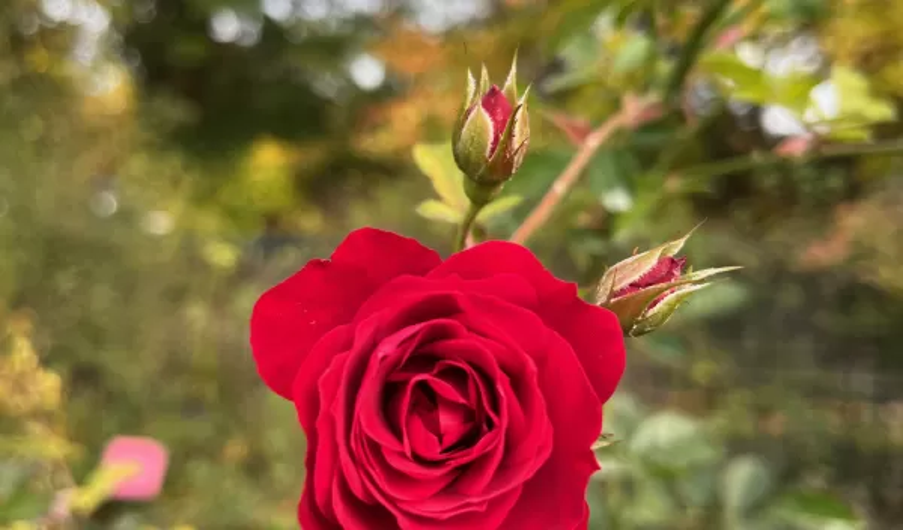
What's the distance to the twig at (581, 161) from the camera position (inches)?
10.3 inches.
What distance is there between the rose bud at (491, 134) and the rose petal at (327, 298) (inches)?
1.8 inches.
Is the rose bud at (491, 134) or is the point at (674, 449) the farther one from the camera?
The point at (674, 449).
